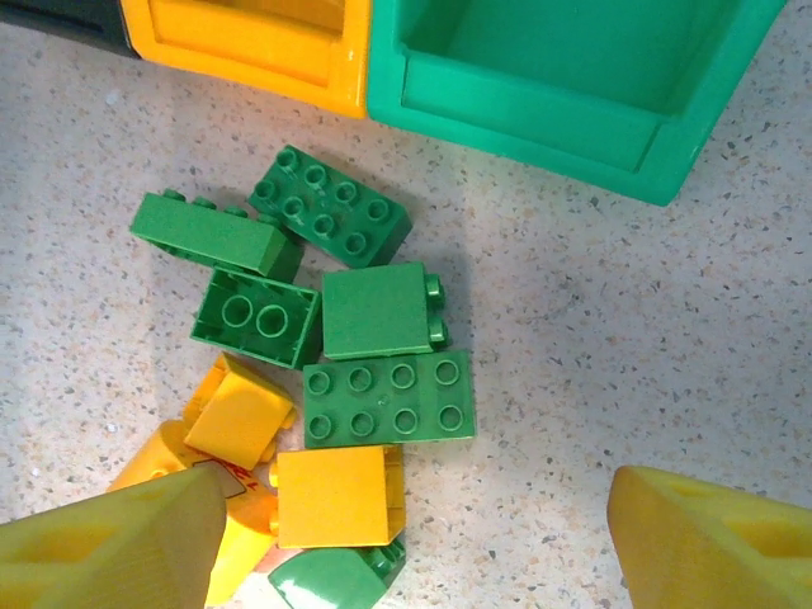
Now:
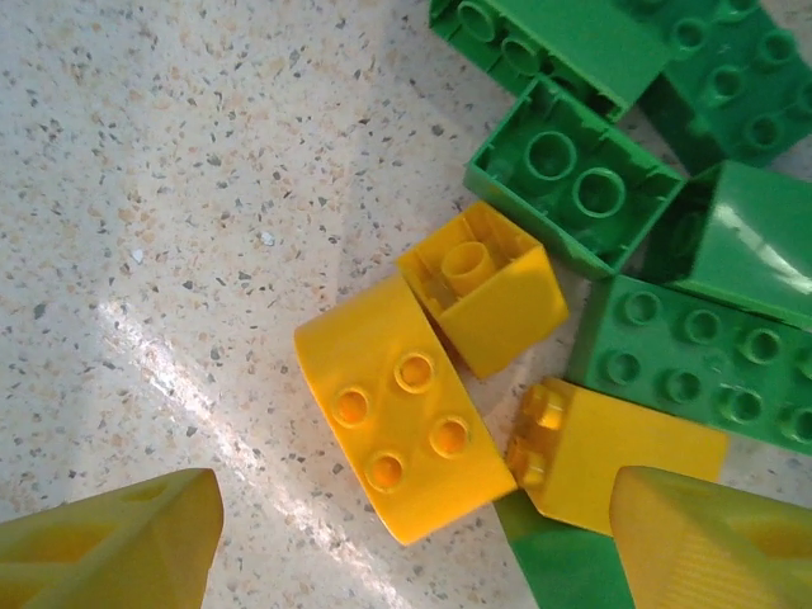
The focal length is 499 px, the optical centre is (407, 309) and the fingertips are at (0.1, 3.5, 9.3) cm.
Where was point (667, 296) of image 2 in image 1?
[335, 367]
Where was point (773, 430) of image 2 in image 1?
[437, 429]
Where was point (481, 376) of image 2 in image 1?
[248, 468]
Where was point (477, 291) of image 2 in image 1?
[201, 416]
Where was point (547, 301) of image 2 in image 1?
[264, 402]
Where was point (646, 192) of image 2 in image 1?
[303, 307]
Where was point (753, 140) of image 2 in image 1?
[348, 251]
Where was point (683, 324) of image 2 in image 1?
[347, 382]
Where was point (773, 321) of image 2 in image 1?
[408, 355]
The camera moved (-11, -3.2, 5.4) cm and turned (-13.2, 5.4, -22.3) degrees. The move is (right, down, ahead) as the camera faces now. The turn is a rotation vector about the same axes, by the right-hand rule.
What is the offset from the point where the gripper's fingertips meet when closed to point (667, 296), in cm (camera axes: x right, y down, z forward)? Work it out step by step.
In image 1: (335, 367)
Lens distortion: small
Without the rotation = (335, 367) rotated by (13.2, -5.4, 22.3) degrees = (292, 212)
Disparity in x = 292 - 667 = -375 px
Pixels from centre = 292 - 407 = -115 px
Depth = (focal length · move right - pixels from centre · move ahead) / disparity = (499 · (-11) - (-115) · 5.4) / (-375) = (-5489 - (-621)) / (-375) = -4868 / (-375) = 13.0 cm
Right of the camera = (x - centre x) · depth / focal length = (667 - 407) · 13.0 / 499 = 6.8 cm
Down from the camera = (y - centre y) · depth / focal length = (296 - 309) · 13.0 / 499 = -0.3 cm
From the fingertips = (right, down, depth) - fingertips = (6.8, -0.3, 13.0) - (0.1, 3.5, 9.3) = (6.7, -3.8, 3.7) cm
Between the fingers? no
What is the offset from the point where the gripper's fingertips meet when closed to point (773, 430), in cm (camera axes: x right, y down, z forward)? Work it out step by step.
In image 1: (437, 429)
Lens distortion: small
Without the rotation = (437, 429) rotated by (13.2, -5.4, 22.3) degrees = (366, 308)
Disparity in x = 366 - 773 = -407 px
Pixels from centre = 366 - 407 = -41 px
Depth = (focal length · move right - pixels from centre · move ahead) / disparity = (499 · (-11) - (-41) · 5.4) / (-407) = (-5489 - (-221.4)) / (-407) = -5267.6 / (-407) = 12.9 cm
Right of the camera ≈ 9.6 cm
Down from the camera ≈ 3.2 cm
From the fingertips = (right, down, depth) - fingertips = (9.6, 3.2, 12.9) - (0.1, 3.5, 9.3) = (9.5, -0.3, 3.6) cm
Between the fingers? no
